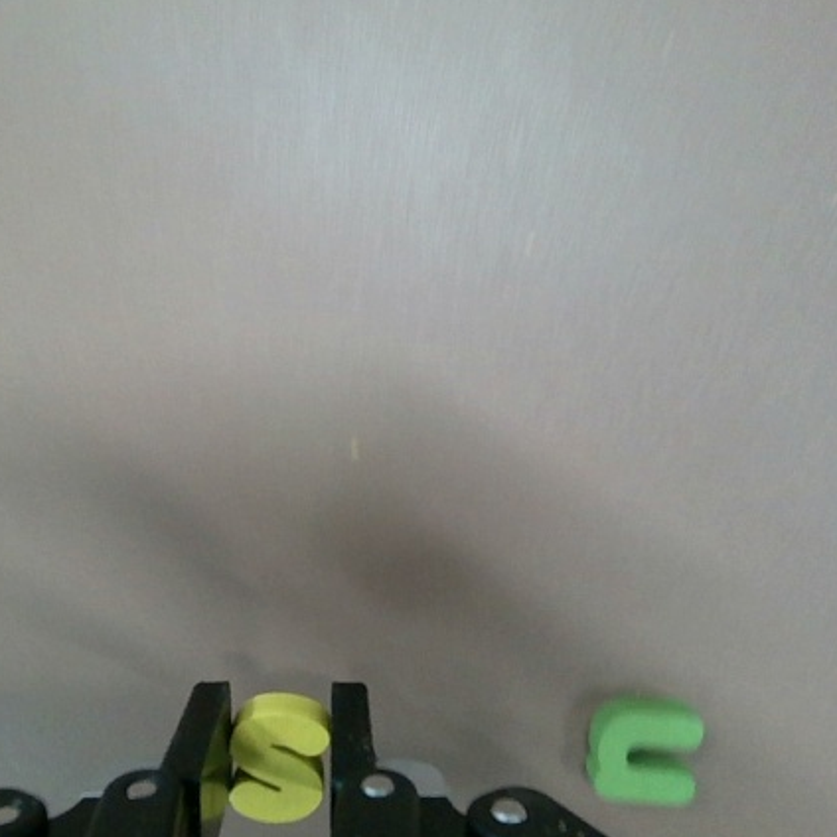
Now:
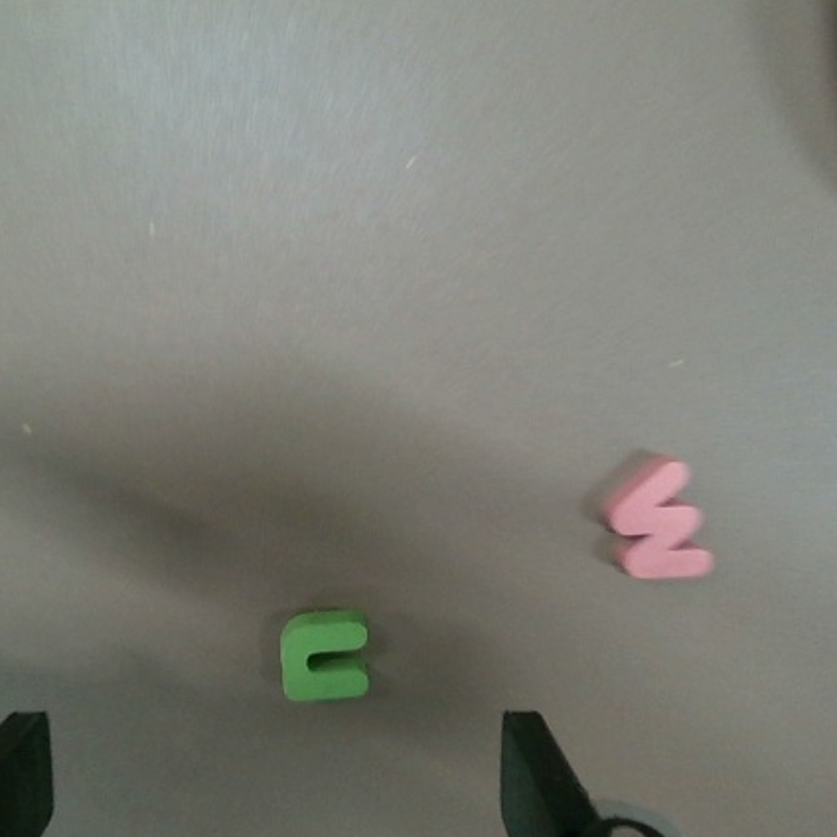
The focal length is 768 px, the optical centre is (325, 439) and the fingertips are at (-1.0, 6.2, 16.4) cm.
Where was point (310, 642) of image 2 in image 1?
[635, 730]
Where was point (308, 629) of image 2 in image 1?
[633, 715]
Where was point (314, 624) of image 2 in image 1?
[639, 711]
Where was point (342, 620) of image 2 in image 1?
[673, 713]
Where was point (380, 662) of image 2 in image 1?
[699, 769]
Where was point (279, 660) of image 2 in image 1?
[589, 745]
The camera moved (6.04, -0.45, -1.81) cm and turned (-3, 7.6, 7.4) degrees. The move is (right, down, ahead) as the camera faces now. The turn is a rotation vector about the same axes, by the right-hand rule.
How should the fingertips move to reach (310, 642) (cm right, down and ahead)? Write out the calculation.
Same point in image 1: (635, 730)
Lens distortion: small
With the camera's turn undone = (635, 730) rotated by (3, -7.6, -7.4) degrees = (548, 640)
Shift in x = 548 - 310 = 238 px
Pixels from centre = 548 - 325 = 223 px
Depth = (focal length * move right - pixels from centre * move ahead) / shift = (768 * 6.04 - 223 * (-1.81)) / 238 = (4638.72 - (-403.63)) / 238 = 5042.35 / 238 = 21.2 cm
Right of the camera = (x - centre x) * depth / focal length = (310 - 325) * 21.2 / 768 = -0.4 cm
Down from the camera = (y - centre y) * depth / focal length = (642 - 439) * 21.2 / 768 = 5.6 cm
Offset = (right, down, depth) - fingertips = (-0.4, 5.6, 21.2) - (-1.0, 6.2, 16.4) = (0.6, -0.6, 4.8) cm
Between the fingers? no
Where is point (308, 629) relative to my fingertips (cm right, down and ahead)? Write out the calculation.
Same point in image 1: (633, 715)
Lens distortion: small
With the camera's turn undone = (633, 715) rotated by (3, -7.6, -7.4) degrees = (545, 626)
Shift in x = 545 - 308 = 237 px
Pixels from centre = 545 - 325 = 220 px
Depth = (focal length * move right - pixels from centre * move ahead) / shift = (768 * 6.04 - 220 * (-1.81)) / 237 = (4638.72 - (-398.2)) / 237 = 5036.92 / 237 = 21.3 cm
Right of the camera = (x - centre x) * depth / focal length = (308 - 325) * 21.3 / 768 = -0.5 cm
Down from the camera = (y - centre y) * depth / focal length = (629 - 439) * 21.3 / 768 = 5.3 cm
Offset = (right, down, depth) - fingertips = (-0.5, 5.3, 21.3) - (-1.0, 6.2, 16.4) = (0.5, -0.9, 4.9) cm
Between the fingers? no
